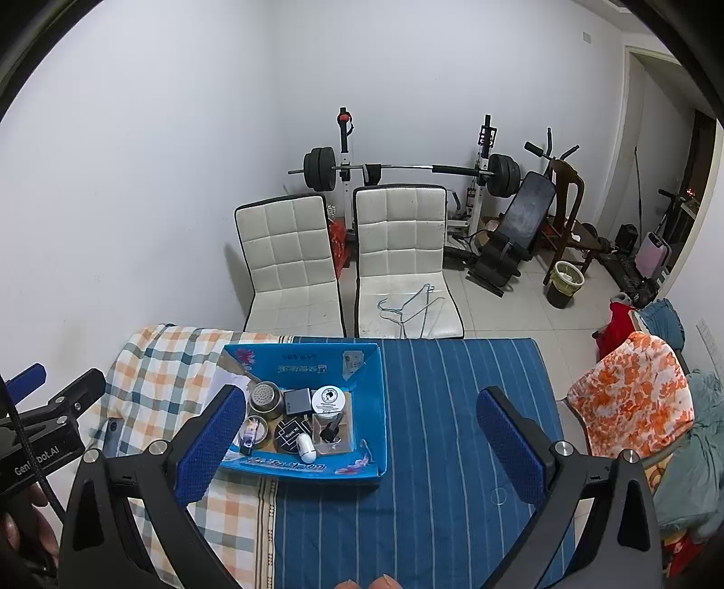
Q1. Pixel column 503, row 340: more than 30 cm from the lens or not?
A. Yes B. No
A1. A

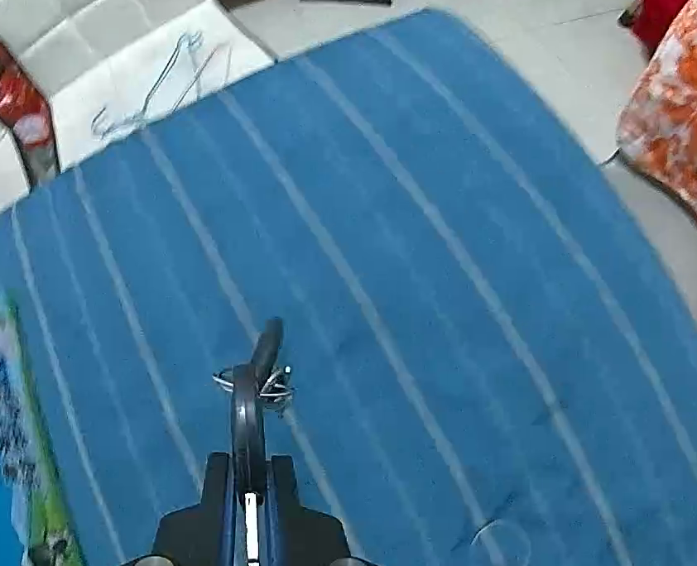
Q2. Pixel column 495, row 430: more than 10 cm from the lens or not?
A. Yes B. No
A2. A

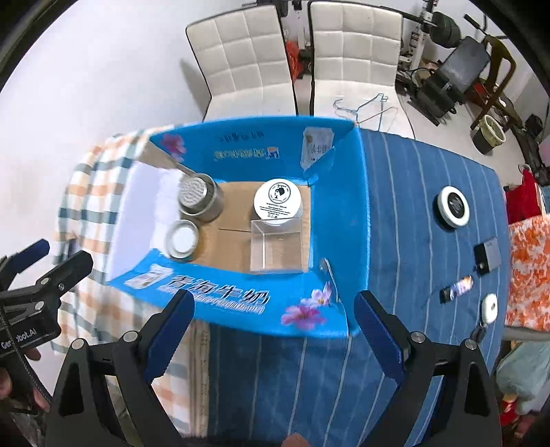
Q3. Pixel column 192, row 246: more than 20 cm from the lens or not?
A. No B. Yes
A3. B

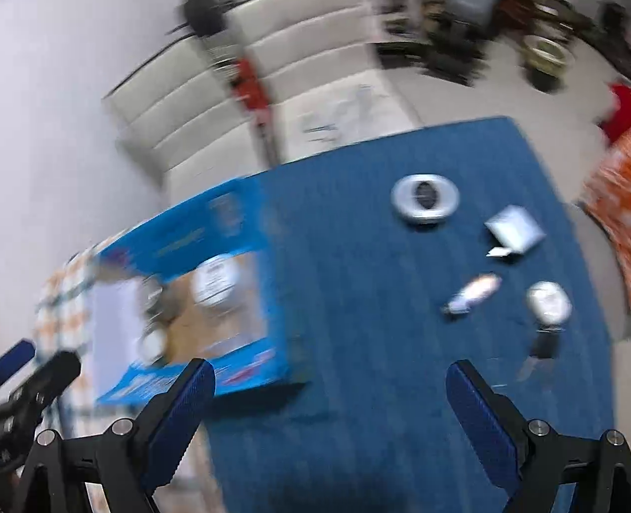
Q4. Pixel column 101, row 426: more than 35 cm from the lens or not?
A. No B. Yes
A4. B

